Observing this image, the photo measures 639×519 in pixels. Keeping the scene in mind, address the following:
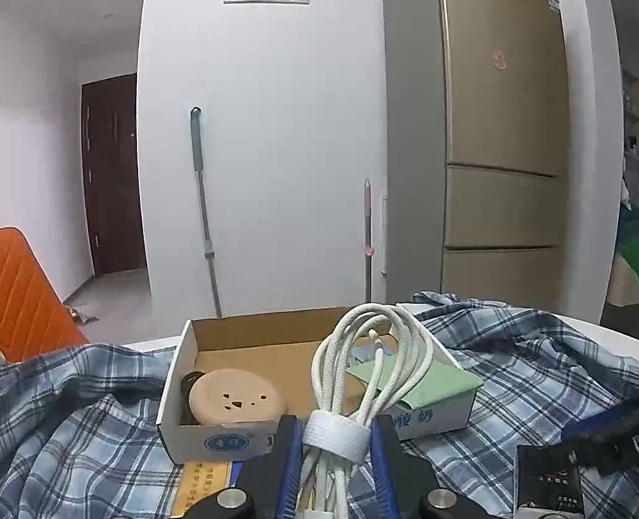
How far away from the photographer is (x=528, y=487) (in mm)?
176

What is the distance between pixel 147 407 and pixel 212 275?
113.1 cm

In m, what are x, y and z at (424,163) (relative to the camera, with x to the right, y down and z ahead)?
(0.331, -0.317, 1.166)

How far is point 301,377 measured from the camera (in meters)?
0.354

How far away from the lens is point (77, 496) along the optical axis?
186 millimetres

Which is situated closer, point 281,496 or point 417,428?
point 281,496

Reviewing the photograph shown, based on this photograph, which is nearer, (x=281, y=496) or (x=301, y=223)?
(x=281, y=496)

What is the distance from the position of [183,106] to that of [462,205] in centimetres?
102.0

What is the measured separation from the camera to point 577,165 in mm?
1299

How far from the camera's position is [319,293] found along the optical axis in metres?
1.542

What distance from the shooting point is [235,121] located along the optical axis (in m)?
1.322

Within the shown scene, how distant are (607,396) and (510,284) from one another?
968mm

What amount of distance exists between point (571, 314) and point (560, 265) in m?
0.334

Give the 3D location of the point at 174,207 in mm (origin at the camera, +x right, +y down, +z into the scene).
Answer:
(-532, -208, 1331)

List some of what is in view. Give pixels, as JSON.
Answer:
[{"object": "coiled white cable", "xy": [367, 369]}]

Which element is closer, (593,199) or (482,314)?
(482,314)

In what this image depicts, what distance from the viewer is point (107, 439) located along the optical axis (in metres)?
0.257

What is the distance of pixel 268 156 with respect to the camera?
4.523ft
